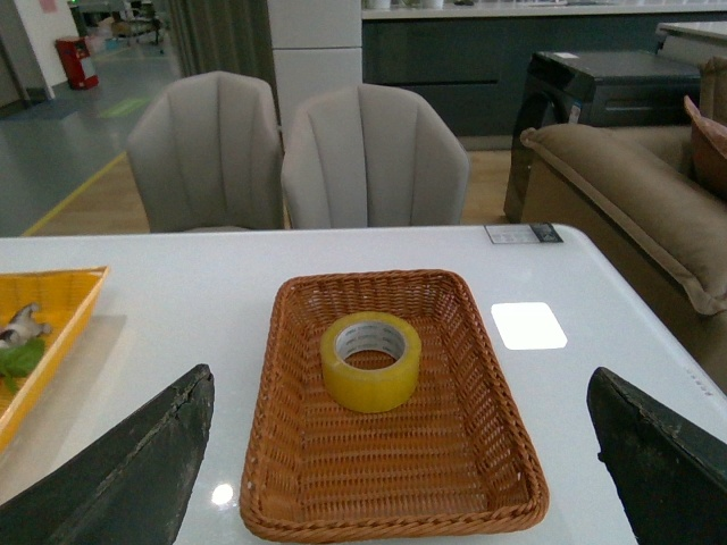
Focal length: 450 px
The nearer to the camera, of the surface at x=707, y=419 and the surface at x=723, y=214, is the surface at x=707, y=419.
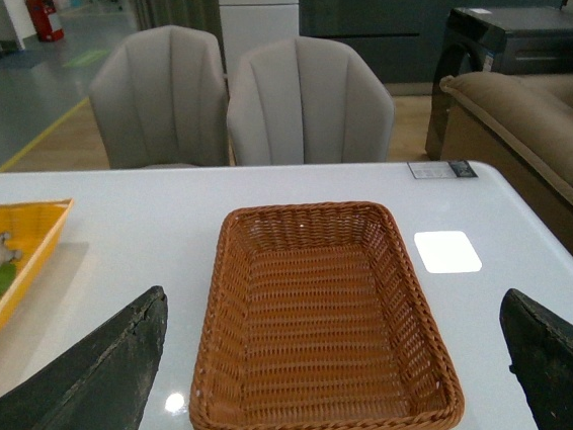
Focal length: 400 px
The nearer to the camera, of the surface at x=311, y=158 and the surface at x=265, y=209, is the surface at x=265, y=209.
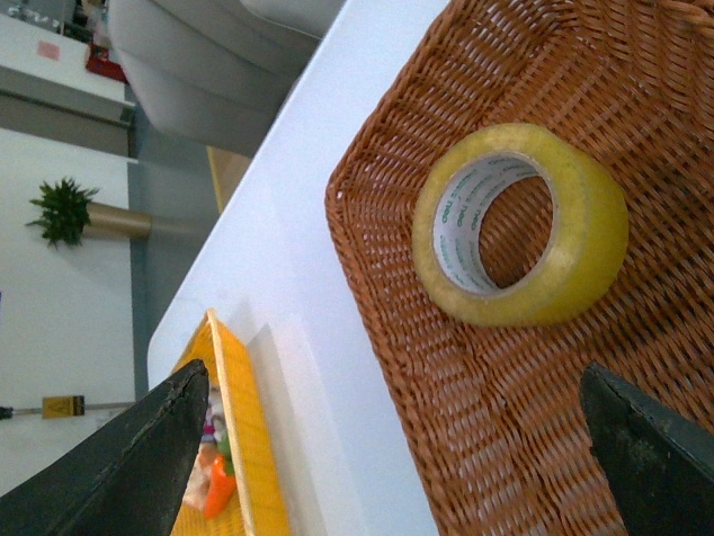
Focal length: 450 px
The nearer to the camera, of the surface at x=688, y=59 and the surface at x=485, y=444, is the surface at x=688, y=59.
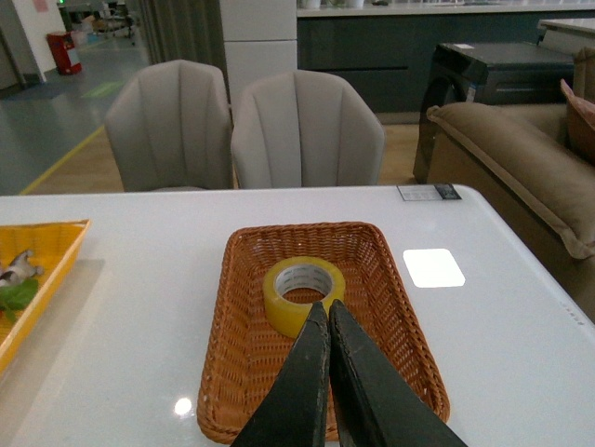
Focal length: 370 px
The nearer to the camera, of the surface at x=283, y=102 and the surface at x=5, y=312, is the surface at x=5, y=312.
